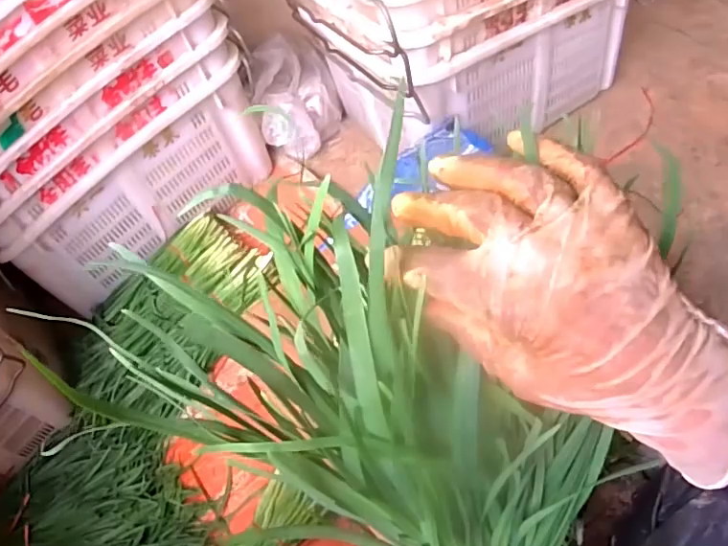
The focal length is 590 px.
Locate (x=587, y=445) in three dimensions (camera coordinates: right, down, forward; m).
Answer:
(0.138, 0.110, 0.341)

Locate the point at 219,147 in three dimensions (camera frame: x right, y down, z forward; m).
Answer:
(-0.302, -0.256, 1.178)

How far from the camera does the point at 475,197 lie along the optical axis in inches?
9.94

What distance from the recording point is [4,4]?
0.734 m

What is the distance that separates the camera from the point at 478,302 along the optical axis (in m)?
0.243

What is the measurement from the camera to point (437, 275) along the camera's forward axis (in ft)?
0.827

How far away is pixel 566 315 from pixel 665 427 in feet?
0.242

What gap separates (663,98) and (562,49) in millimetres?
366

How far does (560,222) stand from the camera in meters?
0.239

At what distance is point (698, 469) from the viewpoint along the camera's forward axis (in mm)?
227

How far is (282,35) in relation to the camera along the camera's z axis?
4.178ft

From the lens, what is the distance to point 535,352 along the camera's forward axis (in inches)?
9.33

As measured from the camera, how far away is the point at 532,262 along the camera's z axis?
0.236 metres

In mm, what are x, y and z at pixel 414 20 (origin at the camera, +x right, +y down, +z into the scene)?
(69, -393, 860)
